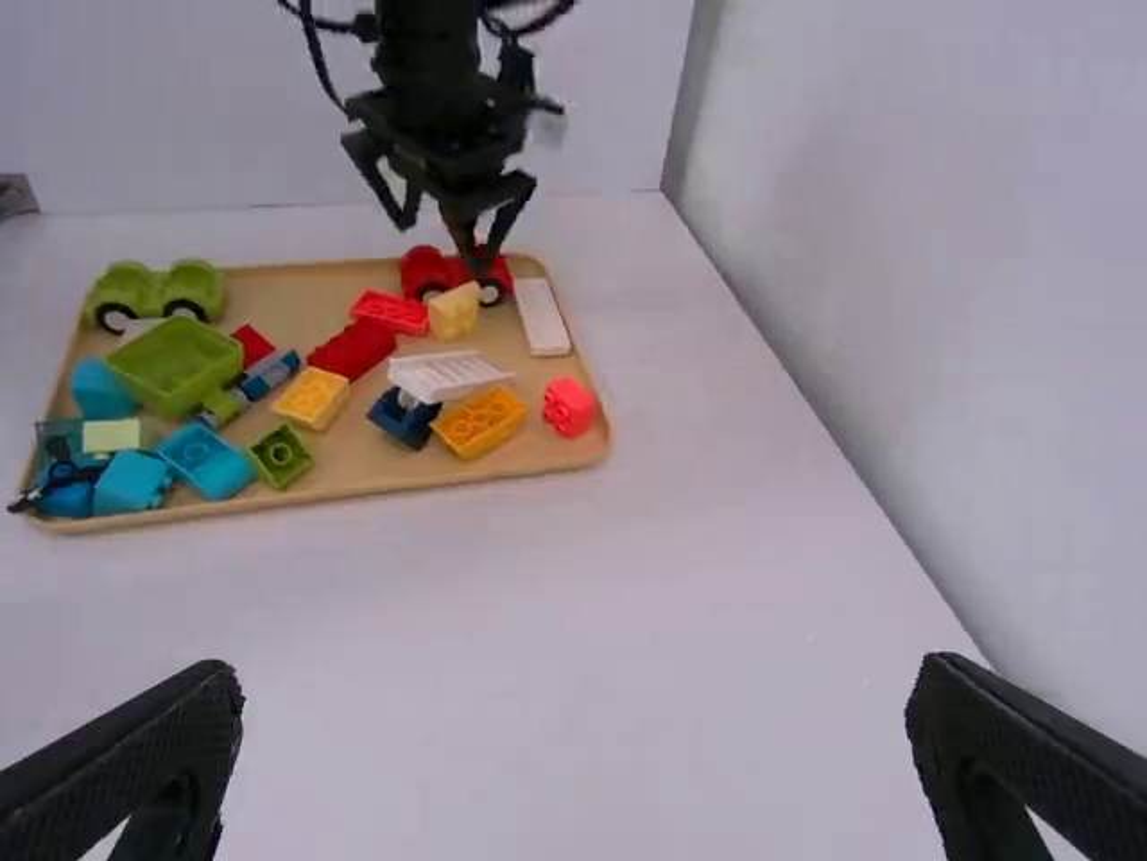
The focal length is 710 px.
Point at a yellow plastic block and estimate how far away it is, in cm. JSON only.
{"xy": [484, 422], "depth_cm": 48.9}
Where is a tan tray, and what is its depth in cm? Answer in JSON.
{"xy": [296, 304], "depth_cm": 59.3}
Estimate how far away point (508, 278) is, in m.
0.62
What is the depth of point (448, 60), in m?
0.39
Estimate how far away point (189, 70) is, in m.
0.60
